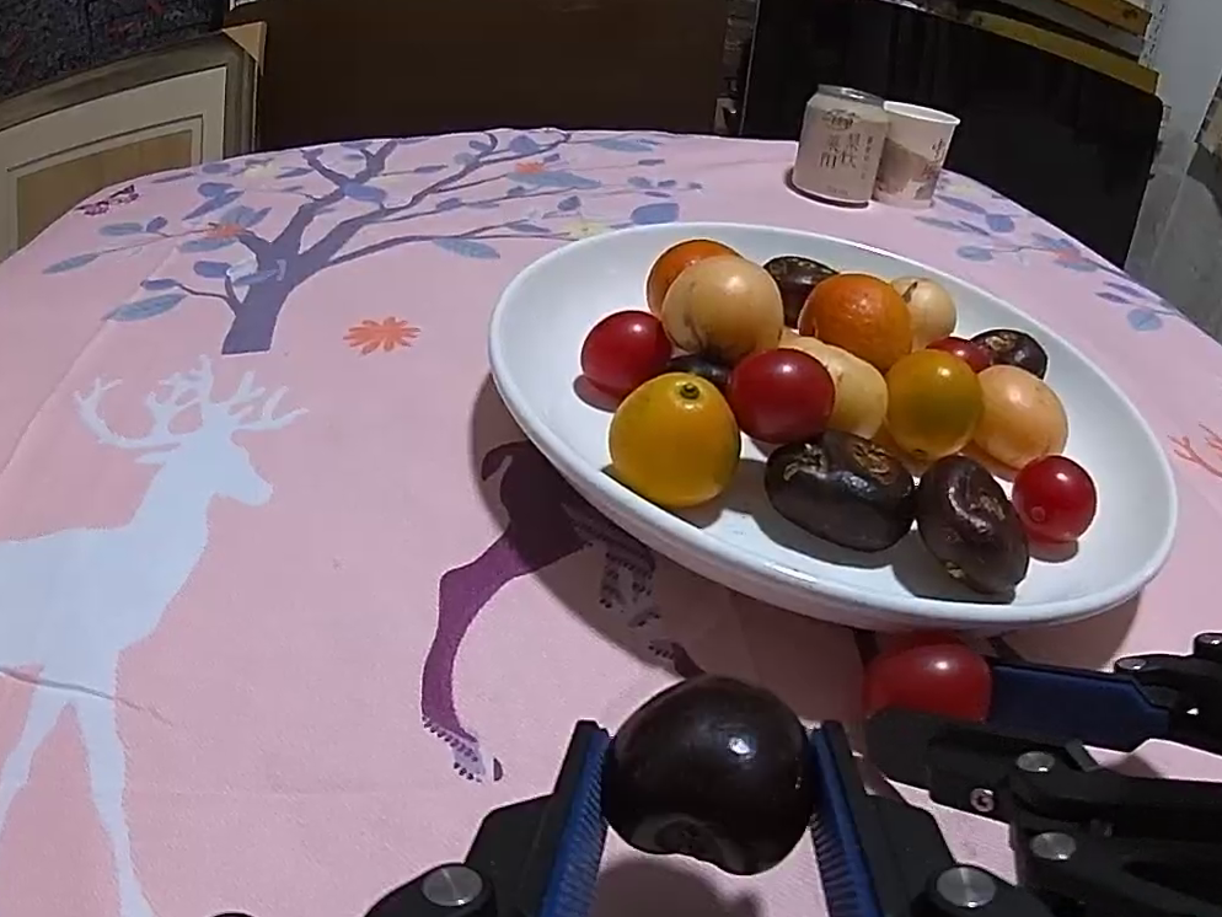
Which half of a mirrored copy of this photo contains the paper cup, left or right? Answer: left
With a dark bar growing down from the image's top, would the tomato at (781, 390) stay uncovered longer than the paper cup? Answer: yes
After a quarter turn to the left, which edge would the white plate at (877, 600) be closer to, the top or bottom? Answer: top
